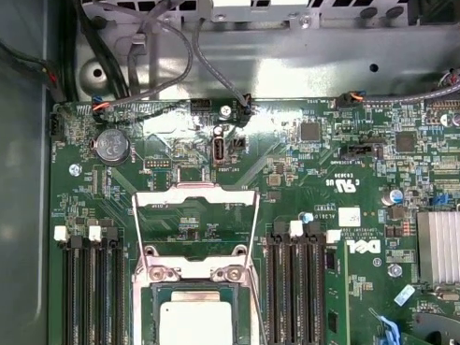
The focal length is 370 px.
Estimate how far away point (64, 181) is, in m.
0.232
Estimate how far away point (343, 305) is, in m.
0.192
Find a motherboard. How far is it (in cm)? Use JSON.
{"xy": [317, 218], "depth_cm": 22.5}
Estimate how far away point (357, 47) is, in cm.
24.5
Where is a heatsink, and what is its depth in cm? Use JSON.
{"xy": [445, 232], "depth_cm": 21.3}
